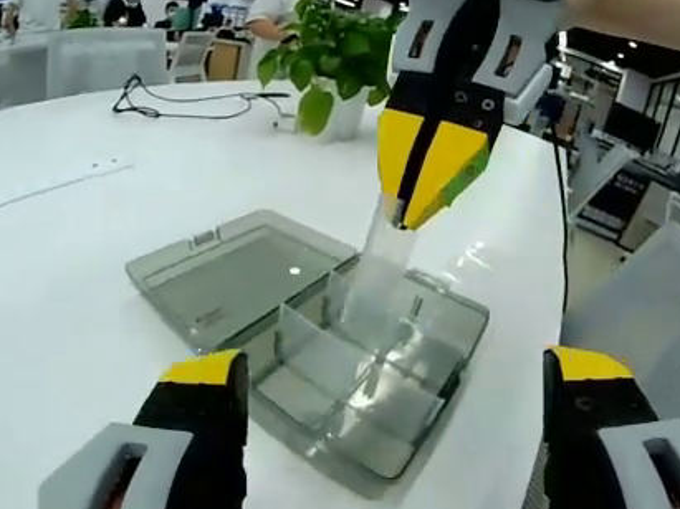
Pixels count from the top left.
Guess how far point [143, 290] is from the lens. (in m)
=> 0.222
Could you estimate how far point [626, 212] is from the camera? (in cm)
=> 217.7
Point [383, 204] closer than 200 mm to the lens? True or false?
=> true
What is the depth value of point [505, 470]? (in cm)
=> 17.7
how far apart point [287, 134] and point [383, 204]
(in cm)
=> 59.3
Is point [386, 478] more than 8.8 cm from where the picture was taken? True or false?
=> true
